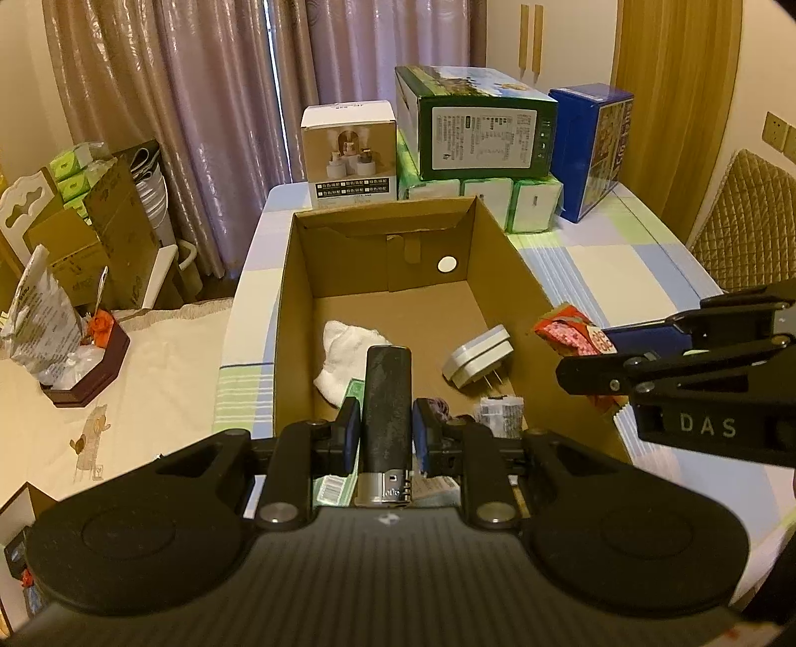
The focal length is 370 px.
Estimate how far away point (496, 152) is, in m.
0.475
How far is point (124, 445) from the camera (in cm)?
59.9
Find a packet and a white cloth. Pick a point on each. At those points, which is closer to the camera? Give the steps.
Packet: at (567, 329), depth ≈ 17.2 cm
White cloth: at (344, 359), depth ≈ 35.8 cm
Comparison: 17.2 < 35.8
Closer to the camera: packet
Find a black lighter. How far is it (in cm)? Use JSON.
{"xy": [387, 398], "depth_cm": 15.4}
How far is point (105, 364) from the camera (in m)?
0.697
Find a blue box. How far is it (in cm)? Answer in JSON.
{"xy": [592, 145], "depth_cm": 48.4}
